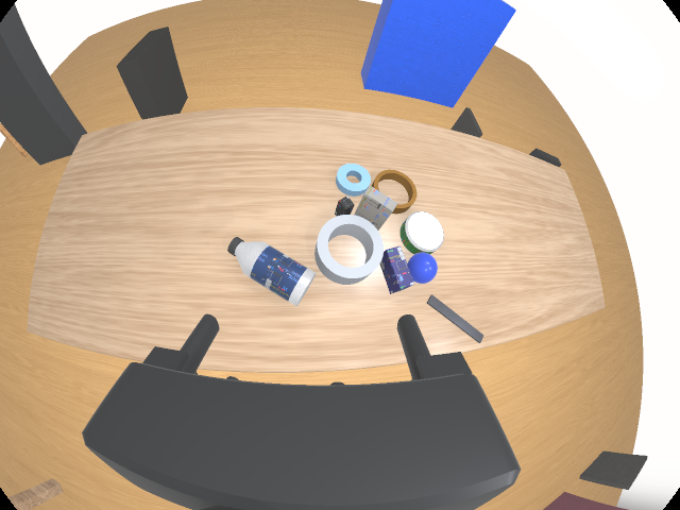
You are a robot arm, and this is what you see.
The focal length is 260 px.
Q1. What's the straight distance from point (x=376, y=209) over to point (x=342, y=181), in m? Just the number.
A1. 0.124

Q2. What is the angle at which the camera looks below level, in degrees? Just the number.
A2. 69

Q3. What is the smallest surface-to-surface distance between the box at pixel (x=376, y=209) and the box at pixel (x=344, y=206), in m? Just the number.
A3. 0.007

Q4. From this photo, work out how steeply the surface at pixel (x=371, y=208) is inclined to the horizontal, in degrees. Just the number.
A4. 90

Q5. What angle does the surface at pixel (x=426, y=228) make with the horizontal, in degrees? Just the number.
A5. 0

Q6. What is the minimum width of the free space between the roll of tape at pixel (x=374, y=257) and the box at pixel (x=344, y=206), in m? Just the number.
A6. 0.008

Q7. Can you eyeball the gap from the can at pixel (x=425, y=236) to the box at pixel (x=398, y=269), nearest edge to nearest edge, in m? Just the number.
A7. 0.032

